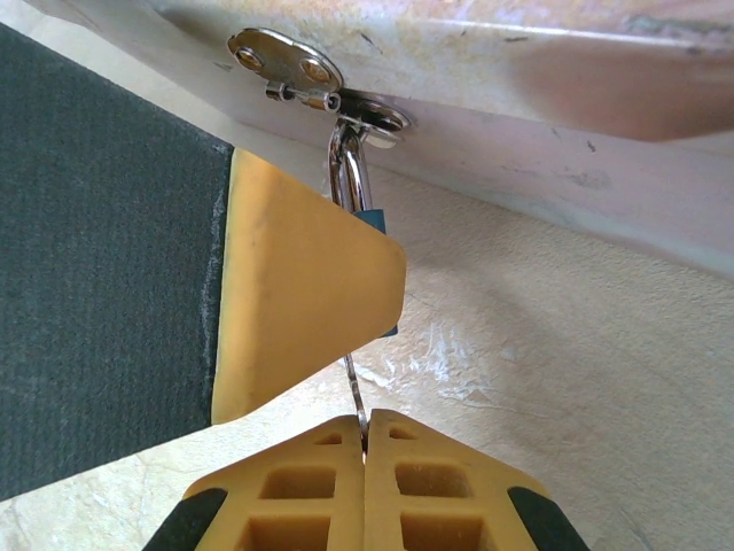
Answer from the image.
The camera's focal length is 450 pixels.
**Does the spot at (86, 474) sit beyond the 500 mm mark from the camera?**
No.

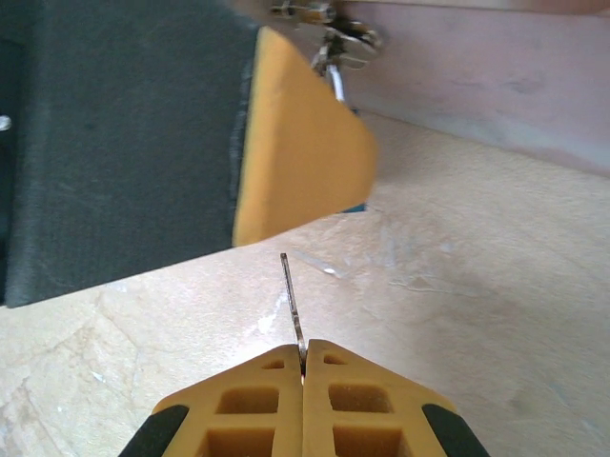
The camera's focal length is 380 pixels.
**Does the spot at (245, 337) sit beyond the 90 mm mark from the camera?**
Yes.

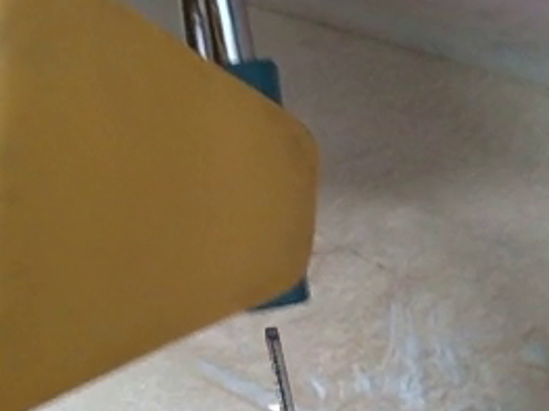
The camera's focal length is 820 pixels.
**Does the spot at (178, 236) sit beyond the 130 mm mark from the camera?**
No.

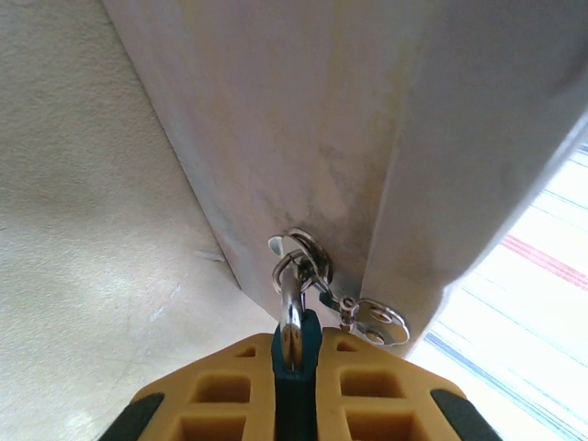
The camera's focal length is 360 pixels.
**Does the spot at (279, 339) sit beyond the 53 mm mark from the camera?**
Yes.

